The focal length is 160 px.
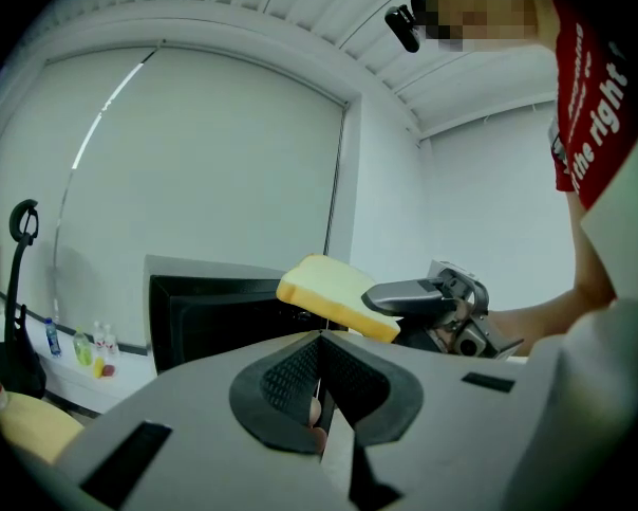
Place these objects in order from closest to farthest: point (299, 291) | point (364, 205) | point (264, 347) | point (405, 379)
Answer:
point (405, 379), point (264, 347), point (299, 291), point (364, 205)

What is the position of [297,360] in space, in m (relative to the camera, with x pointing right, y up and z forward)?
(-0.012, -0.059, 0.080)

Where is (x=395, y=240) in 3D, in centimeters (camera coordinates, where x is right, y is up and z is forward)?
(57.5, 11.0, 113.2)

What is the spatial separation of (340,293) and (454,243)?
5.406 ft

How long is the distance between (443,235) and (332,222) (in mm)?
1114

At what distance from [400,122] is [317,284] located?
2.044 metres

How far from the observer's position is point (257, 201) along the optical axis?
85.6cm

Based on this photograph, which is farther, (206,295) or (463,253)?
(463,253)

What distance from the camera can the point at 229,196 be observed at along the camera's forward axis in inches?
30.41

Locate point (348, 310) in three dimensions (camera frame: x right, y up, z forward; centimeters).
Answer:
(2.1, -4.0, 11.1)

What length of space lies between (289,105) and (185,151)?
0.803 meters

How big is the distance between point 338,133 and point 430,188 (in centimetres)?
109.5

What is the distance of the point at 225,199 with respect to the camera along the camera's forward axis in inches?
30.03

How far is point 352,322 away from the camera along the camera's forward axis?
0.111 m

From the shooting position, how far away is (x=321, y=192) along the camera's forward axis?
42.59 inches

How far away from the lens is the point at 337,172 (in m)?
1.143

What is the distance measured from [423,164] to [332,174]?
1.194m

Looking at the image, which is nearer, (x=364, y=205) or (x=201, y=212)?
(x=201, y=212)

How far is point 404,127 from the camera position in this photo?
1315 mm

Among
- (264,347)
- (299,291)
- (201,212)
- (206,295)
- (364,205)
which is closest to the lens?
(264,347)

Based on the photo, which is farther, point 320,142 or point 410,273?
point 410,273

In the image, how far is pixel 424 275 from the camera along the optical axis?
4.578ft

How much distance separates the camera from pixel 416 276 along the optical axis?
1.319 metres
